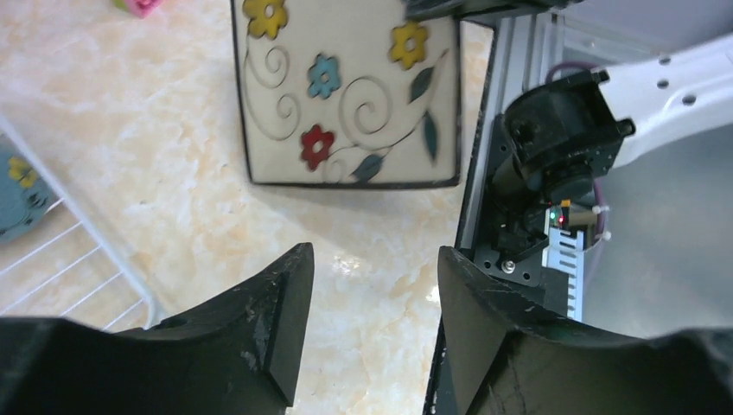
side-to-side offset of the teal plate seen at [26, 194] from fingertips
left by 275 mm
